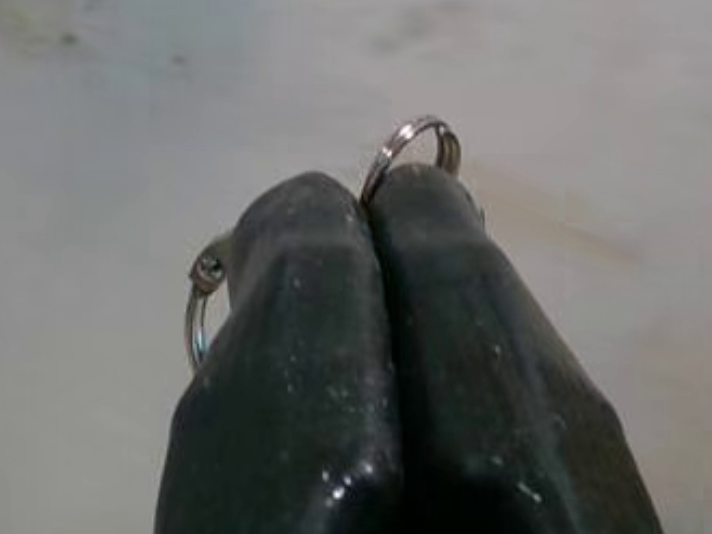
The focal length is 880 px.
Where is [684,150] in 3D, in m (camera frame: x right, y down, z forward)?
(0.157, -0.057, 0.430)

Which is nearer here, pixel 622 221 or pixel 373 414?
pixel 373 414

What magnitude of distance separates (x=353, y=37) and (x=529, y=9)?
0.08m

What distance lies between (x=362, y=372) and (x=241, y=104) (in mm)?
355

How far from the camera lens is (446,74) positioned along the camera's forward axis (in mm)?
405

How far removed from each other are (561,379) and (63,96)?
37.7 cm

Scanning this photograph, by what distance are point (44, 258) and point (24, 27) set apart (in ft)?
0.38

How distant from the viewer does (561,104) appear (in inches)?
16.37

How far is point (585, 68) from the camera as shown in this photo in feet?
1.34

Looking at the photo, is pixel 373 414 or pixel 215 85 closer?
pixel 373 414

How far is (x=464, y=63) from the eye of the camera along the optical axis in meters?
0.40

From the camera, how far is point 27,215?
1.385ft

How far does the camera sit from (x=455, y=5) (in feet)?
1.28

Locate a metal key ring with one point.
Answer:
(416,132)

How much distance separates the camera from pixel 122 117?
0.40m

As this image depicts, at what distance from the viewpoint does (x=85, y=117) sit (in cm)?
40.3

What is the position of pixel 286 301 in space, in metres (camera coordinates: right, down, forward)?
(-0.005, 0.003, 0.068)

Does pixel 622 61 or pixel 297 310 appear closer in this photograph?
pixel 297 310
